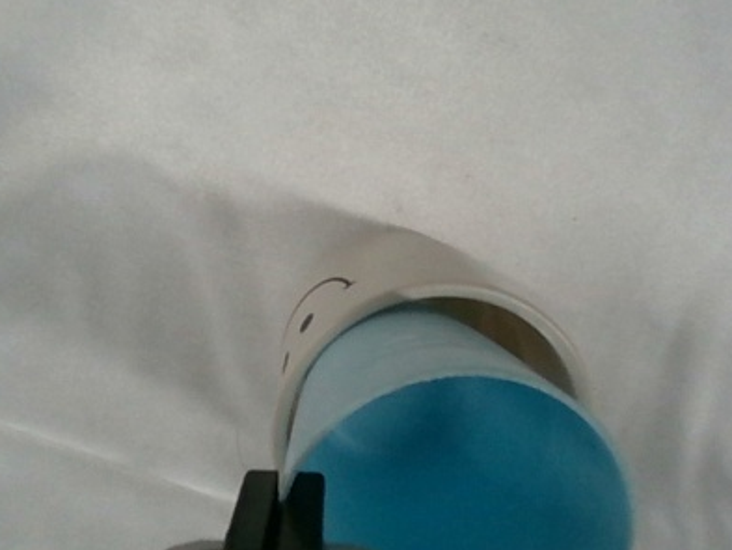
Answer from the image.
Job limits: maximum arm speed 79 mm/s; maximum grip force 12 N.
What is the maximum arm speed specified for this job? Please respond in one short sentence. The maximum arm speed specified is 79 mm/s.
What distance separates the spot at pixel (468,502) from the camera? 21.7 centimeters.
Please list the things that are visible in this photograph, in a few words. Two cups, a white cloth and black gripper fingers.
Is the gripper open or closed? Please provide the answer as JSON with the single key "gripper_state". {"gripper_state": "closed"}
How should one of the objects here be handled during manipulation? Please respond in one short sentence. Grip the rim of the blue cup gently and lift it along its axis.
